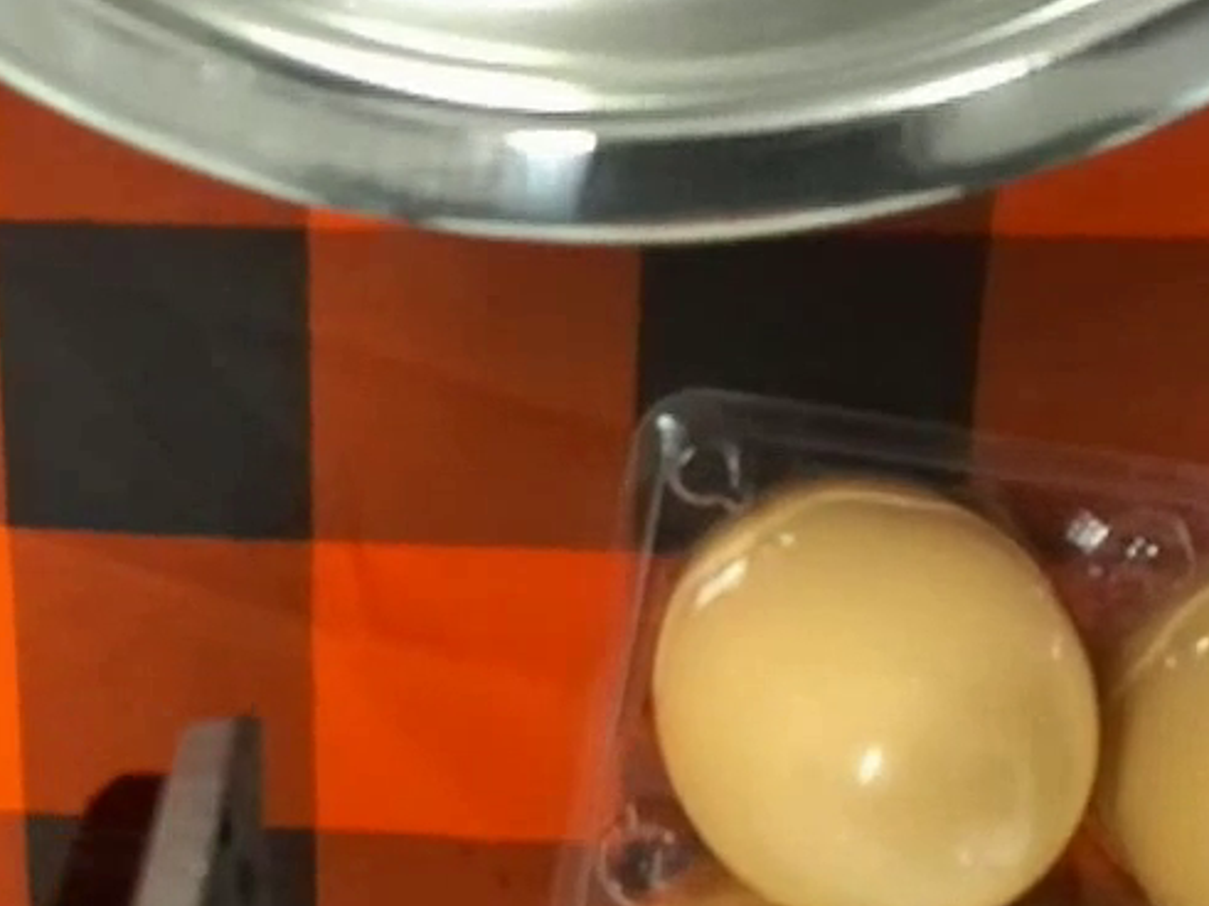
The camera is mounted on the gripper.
- Is the 0.07 meters opening of the gripper too small for the tan egg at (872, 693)? True or false?
- false
- Which way, right or left, should the tan egg be shifted to be centred horizontally in the image?
- left
